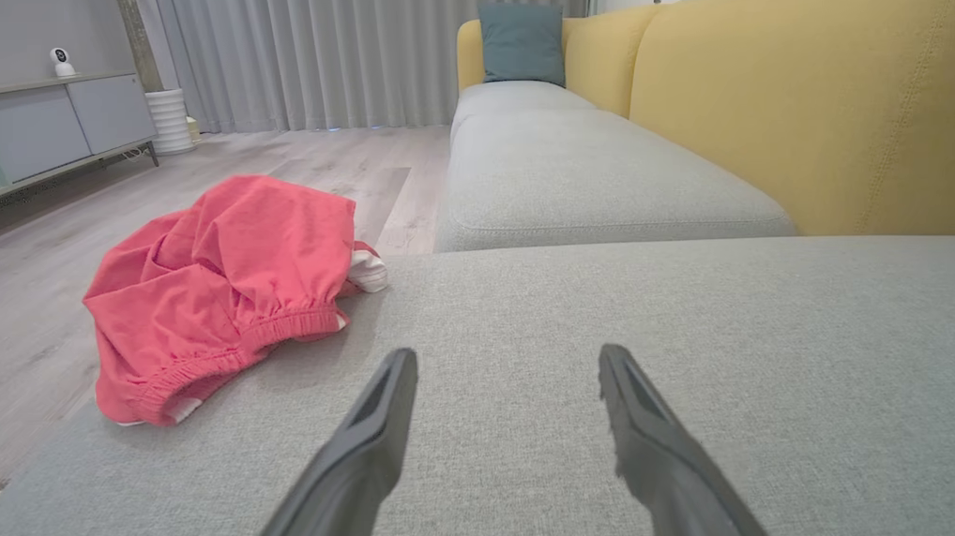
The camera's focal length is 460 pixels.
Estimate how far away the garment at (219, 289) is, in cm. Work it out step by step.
Actual size ≈ 19.8 cm
Endpoints: (99, 358), (354, 214)
Size in pixels = sqrt((354 - 99)^2 + (358 - 214)^2) = 293 px
Distance = focal length * actual size / size in pixels = 460 * 19.8 / 293 = 31.1 cm
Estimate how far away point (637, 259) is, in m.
0.448
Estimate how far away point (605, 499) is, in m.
0.221
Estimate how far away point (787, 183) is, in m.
0.765
